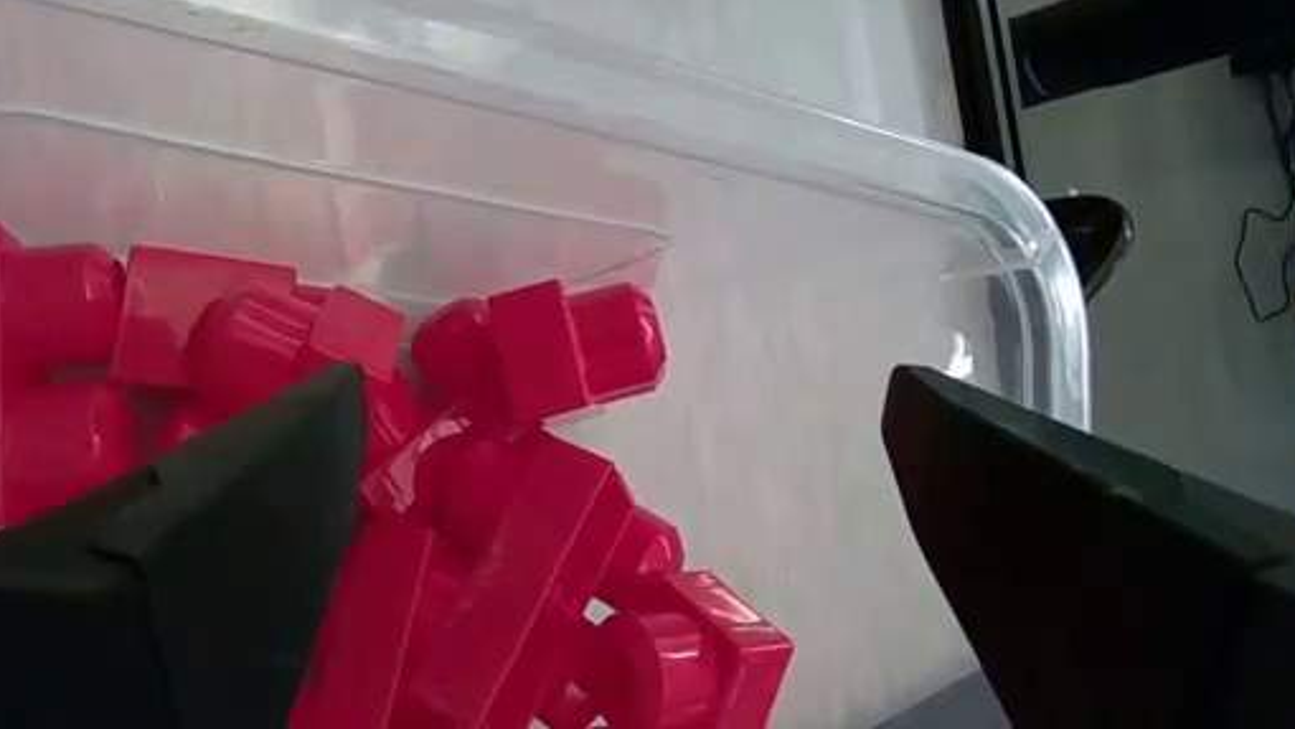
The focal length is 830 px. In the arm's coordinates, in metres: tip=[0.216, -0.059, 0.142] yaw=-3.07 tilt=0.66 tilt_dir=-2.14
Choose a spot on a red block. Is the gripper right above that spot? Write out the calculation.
Red block: pixel (478, 689)
Going straight down, the gripper lands at: (403, 406)
Offset right in the image ≈ 0.011 m
Offset up in the image ≈ -0.060 m
Image right, in the arm's axes = (cos(yaw), sin(yaw)) = (cos(-3.07), sin(-3.07)) = (-0.997, -0.072)
Image up, in the arm's axes = (-sin(yaw), cos(yaw)) = (0.072, -0.997)
Move = offset right × image right + offset up × image up = 0.011 × (-0.997, -0.072) + (-0.060) × (0.072, -0.997) = (-0.015, 0.059) m
New position = tip + move = (0.216, -0.059) + (-0.015, 0.059) = (0.201, 0.000) m
Distance to move = √((-0.015)² + 0.059²) = 0.061 m
Lined up (within 0.02 m)? 0.061 ≥ 0.02, so no
